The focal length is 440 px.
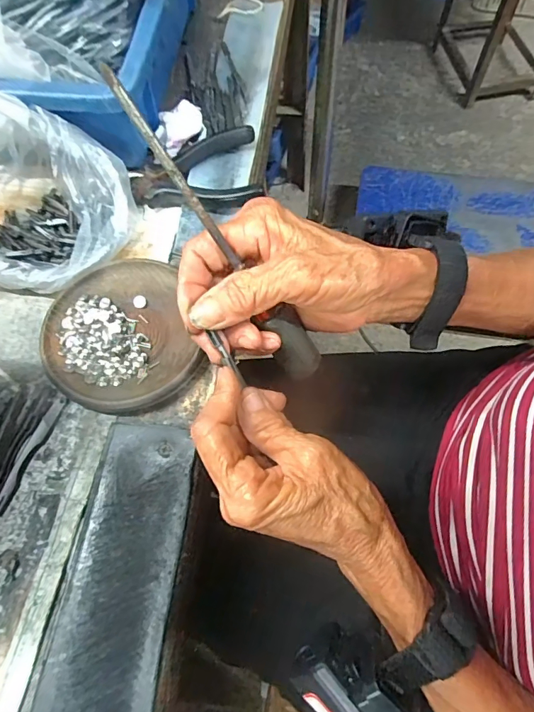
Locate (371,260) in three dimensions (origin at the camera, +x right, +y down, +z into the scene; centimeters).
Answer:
(5.4, -4.7, 22.2)

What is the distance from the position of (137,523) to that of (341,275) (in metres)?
0.18

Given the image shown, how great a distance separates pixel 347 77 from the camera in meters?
1.46

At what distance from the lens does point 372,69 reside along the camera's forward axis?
148.6cm

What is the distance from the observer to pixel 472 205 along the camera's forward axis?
1.05 m

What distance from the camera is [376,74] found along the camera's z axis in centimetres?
147.4

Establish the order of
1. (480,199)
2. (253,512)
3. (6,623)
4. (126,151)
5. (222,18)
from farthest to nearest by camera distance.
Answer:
1. (480,199)
2. (222,18)
3. (126,151)
4. (6,623)
5. (253,512)

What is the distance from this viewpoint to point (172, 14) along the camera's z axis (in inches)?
18.28

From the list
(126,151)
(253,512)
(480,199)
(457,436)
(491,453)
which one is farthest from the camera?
(480,199)

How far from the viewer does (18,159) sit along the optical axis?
0.34 metres

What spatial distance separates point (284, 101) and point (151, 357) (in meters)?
0.94

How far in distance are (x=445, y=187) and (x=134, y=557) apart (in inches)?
43.34

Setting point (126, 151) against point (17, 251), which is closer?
point (17, 251)

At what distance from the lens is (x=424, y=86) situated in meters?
1.45

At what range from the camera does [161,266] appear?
32.9 cm

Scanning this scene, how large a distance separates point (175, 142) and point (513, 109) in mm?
1418

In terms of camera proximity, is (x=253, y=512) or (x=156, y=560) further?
(x=156, y=560)

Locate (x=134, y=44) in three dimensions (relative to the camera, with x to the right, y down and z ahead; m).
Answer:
(-0.097, -0.230, 0.349)

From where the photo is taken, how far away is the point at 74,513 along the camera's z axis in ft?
0.86

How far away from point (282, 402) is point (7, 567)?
0.612 ft

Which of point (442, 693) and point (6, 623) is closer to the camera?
point (442, 693)

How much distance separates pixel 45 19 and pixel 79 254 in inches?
7.25

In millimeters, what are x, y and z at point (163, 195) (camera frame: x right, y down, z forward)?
(-80, -124, 359)
